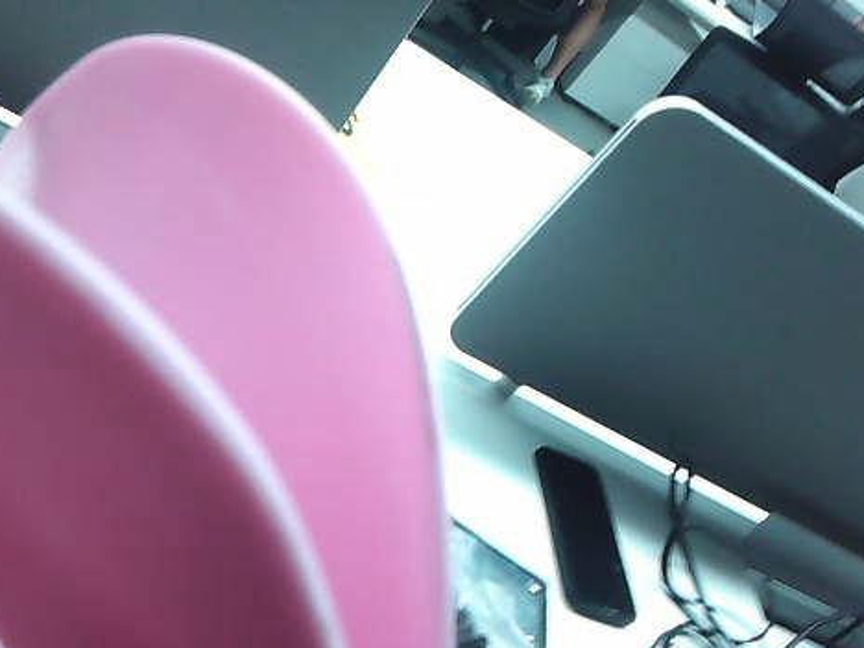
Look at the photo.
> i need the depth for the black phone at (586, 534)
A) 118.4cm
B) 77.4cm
B
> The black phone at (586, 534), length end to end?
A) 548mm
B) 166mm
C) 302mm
B
